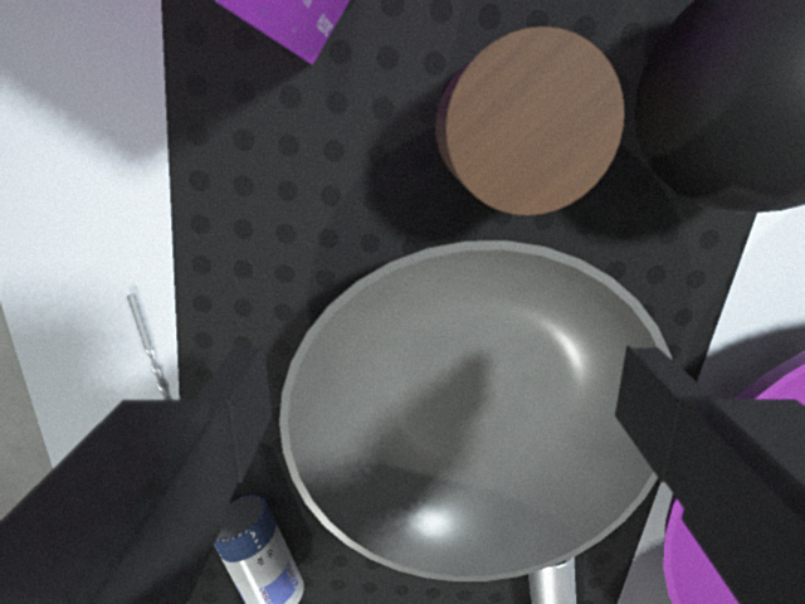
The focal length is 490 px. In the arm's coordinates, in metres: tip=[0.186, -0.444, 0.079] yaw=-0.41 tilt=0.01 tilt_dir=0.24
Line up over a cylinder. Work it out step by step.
Cylinder: at (531, 121)
Spot straight below the gripper: (431, 306)
Offset right in the image ≈ 0.023 m
Offset up in the image ≈ 0.067 m
Image right, in the arm's axes = (cos(yaw), sin(yaw)) = (cos(-0.41), sin(-0.41)) = (0.917, -0.399)
Image up, in the arm's axes = (-sin(yaw), cos(yaw)) = (0.399, 0.917)
Move = offset right × image right + offset up × image up = 0.023 × (0.917, -0.399) + 0.067 × (0.399, 0.917) = (0.048, 0.052) m
New position = tip + move = (0.186, -0.444) + (0.048, 0.052) = (0.234, -0.392) m
Length of the move = √(0.048² + 0.052²) = 0.071 m
Already lined up (within 0.02 m)? 0.071 ≥ 0.02, so no
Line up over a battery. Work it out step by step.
Battery: at (258, 554)
Spot straight below the gripper: (431, 306)
Offset right in the image ≈ -0.074 m
Offset up in the image ≈ -0.106 m
Image right, in the arm's axes = (cos(yaw), sin(yaw)) = (cos(-0.41), sin(-0.41)) = (0.917, -0.399)
Image up, in the arm's axes = (-sin(yaw), cos(yaw)) = (0.399, 0.917)
Move = offset right × image right + offset up × image up = -0.074 × (0.917, -0.399) + (-0.106) × (0.399, 0.917) = (-0.110, -0.068) m
New position = tip + move = (0.186, -0.444) + (-0.110, -0.068) = (0.076, -0.512) m
Length of the move = √((-0.110)² + (-0.068)²) = 0.129 m
Already lined up (within 0.02 m)? 0.129 ≥ 0.02, so no
